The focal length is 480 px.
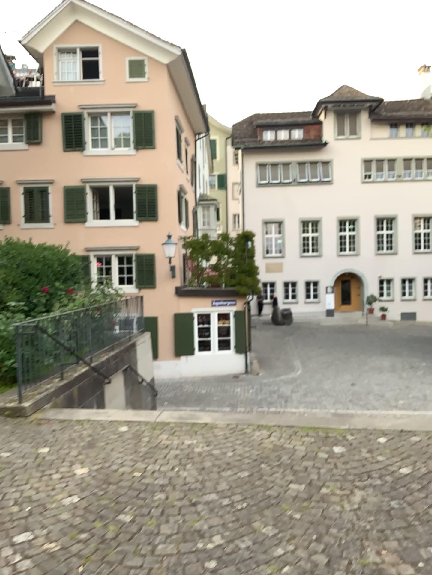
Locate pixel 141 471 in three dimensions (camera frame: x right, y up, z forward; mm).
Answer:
(-594, -1471, 3830)

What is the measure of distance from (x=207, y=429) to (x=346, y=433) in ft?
4.44

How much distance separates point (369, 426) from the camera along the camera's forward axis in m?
4.78

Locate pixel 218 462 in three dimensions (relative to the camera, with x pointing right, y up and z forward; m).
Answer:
(0.01, -1.47, 4.02)

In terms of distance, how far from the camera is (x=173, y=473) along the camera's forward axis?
12.5 feet

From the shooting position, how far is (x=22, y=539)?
9.51 feet

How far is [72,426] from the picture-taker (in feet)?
16.0

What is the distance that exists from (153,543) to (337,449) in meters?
2.00

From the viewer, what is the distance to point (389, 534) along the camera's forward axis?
293 cm

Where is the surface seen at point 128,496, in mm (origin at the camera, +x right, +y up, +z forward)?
(-627, -1491, 3428)

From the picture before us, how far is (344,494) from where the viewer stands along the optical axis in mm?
3465

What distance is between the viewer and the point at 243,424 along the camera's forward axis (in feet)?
16.1

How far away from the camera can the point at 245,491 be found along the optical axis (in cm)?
351

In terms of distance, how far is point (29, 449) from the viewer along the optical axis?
432 centimetres
